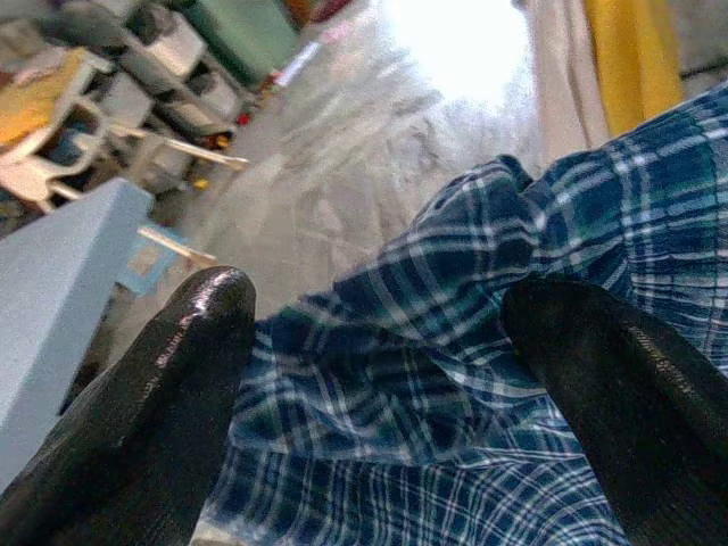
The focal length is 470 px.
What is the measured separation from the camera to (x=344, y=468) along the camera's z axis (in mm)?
117

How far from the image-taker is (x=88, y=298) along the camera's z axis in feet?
1.70

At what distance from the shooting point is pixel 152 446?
0.06 metres

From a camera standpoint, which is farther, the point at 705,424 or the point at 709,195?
the point at 709,195

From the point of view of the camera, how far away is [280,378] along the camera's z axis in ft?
0.34

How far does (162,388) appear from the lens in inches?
2.48

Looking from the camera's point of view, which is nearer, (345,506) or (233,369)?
(233,369)

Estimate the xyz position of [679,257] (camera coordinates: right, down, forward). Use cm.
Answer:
(6.4, -0.3, 9.5)

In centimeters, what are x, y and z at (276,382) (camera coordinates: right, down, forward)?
(-2.1, 2.5, 10.5)

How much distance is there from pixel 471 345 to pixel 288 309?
0.04m

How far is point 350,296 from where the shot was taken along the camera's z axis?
0.10 metres

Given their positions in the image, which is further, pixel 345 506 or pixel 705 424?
pixel 345 506

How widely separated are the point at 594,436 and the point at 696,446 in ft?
0.06

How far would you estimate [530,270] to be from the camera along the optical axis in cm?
9.5

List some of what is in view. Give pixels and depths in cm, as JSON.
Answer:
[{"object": "plaid shirt", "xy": [455, 342], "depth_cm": 10.1}]

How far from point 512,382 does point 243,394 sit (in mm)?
59

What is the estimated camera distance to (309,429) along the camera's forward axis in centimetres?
10.8
